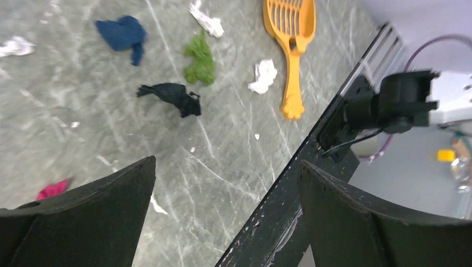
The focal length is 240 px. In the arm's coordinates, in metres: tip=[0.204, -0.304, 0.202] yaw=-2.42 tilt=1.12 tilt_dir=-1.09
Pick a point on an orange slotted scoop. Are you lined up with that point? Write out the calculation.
Orange slotted scoop: pixel (289, 15)
Where the gripper would land, going straight down: (166, 170)
Gap right in the image ≈ 0.197 m
Gap up in the image ≈ 0.282 m
Image right, in the arm's axes = (cos(yaw), sin(yaw)) = (cos(-2.42), sin(-2.42)) = (-0.751, -0.661)
Image up, in the arm's axes = (-sin(yaw), cos(yaw)) = (0.661, -0.751)
Move = gap right × image right + gap up × image up = 0.197 × (-0.751, -0.661) + 0.282 × (0.661, -0.751) = (0.038, -0.342) m
Goal = tip + move = (0.204, -0.304) + (0.038, -0.342) = (0.242, -0.646) m
Distance to move = √(0.038² + (-0.342)²) = 0.344 m
Lined up (within 0.02 m)? 0.344 ≥ 0.02, so no
